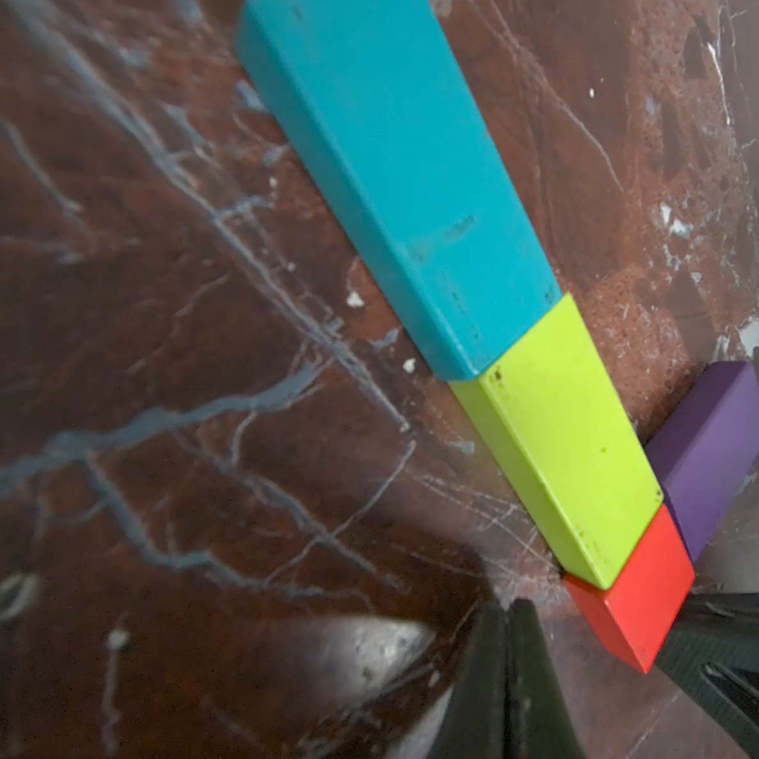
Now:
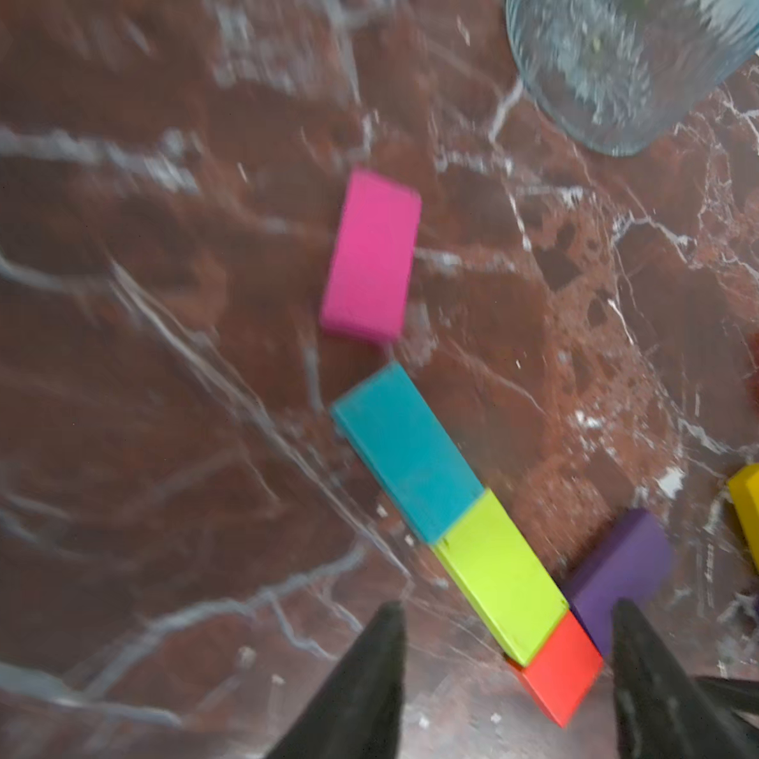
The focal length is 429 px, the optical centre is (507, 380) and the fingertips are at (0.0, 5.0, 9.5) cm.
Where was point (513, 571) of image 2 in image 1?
[593, 438]
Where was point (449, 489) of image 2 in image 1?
[507, 277]
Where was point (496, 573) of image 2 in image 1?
[571, 440]
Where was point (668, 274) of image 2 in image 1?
out of view
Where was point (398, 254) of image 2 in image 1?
out of view
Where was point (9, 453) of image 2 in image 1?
out of view
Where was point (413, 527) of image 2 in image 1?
[425, 340]
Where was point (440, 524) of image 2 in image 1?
[488, 340]
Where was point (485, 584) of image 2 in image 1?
[555, 457]
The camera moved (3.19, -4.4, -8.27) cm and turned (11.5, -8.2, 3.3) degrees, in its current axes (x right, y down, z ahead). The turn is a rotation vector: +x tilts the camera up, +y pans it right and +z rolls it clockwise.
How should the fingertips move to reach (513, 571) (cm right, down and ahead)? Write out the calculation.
Match in image 1: (593, 438)
Lens distortion: small
Corrected for the turn = (593, 438) rotated by (-11.5, 8.2, -3.3) degrees = (672, 526)
Parallax in x = 672 - 513 = 159 px
Pixels from centre = 672 - 507 = 165 px
Depth = (focal length · move right - pixels from centre · move ahead) / parallax = (429 · 3.19 - 165 · (-8.27)) / 159 = (1368.51 - (-1364.55)) / 159 = 2733.06 / 159 = 17.2 cm
Right of the camera ≈ 0.2 cm
Down from the camera ≈ 7.2 cm
Offset = (right, down, depth) - fingertips = (0.2, 7.2, 17.2) - (0.0, 5.0, 9.5) = (0.2, 2.2, 7.7) cm
Between the fingers? no
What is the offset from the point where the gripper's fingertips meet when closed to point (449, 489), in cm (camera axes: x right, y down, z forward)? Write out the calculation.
Match in image 1: (507, 277)
Lens distortion: small
Corrected for the turn = (507, 277) rotated by (-11.5, 8.2, -3.3) degrees = (565, 363)
Parallax in y = 363 - 489 = -126 px
Pixels from centre = 363 - 380 = -17 px
Depth = (focal length · move down - pixels from centre · move ahead) / parallax = (429 · (-4.4) - (-17) · (-8.27)) / (-126) = (-1887.6 - 140.59) / (-126) = -2028.19 / (-126) = 16.1 cm
Right of the camera ≈ -2.2 cm
Down from the camera ≈ 3.8 cm
Offset = (right, down, depth) - fingertips = (-2.2, 3.8, 16.1) - (0.0, 5.0, 9.5) = (-2.2, -1.2, 6.6) cm
Between the fingers? no
